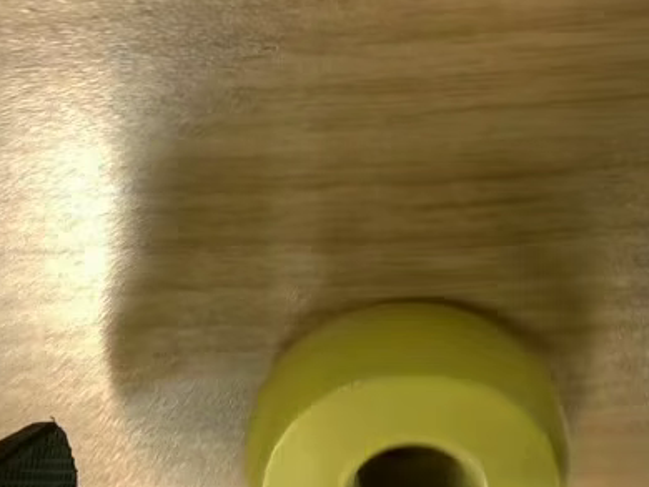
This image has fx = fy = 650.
The photo places the spot at <313, 378> at a depth of 8.9 cm.
In camera coordinates, the spot at <285, 130> has a depth of 9.1 cm.
Depth-wise, the spot at <218, 398> exceeds the spot at <503, 406> by 2.5 cm.
The distance between the lens and the spot at <155, 364> is 10.8 cm.
In this image, the depth of the spot at <268, 309> is roughly 10.2 cm.
The camera is separated from the spot at <62, 461> by 9.8 cm.
